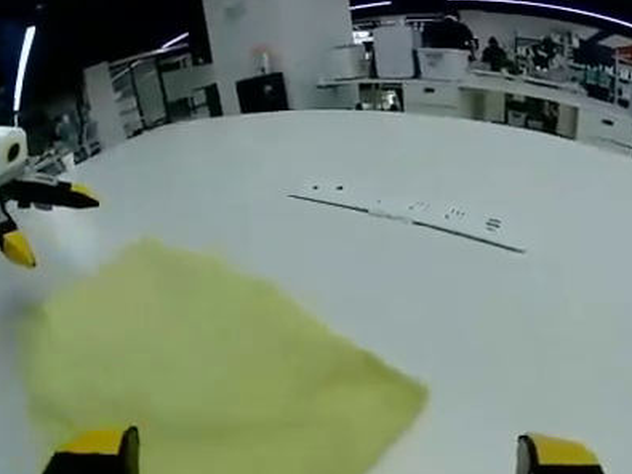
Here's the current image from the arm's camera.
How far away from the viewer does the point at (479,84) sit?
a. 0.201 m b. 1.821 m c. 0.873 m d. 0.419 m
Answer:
b
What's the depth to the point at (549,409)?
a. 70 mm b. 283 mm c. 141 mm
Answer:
c
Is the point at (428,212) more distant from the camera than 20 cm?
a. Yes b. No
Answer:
a
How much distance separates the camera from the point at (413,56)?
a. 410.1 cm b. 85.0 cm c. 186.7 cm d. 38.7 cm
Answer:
c
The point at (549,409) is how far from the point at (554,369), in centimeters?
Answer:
3.2 cm
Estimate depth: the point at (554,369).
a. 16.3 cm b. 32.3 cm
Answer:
a
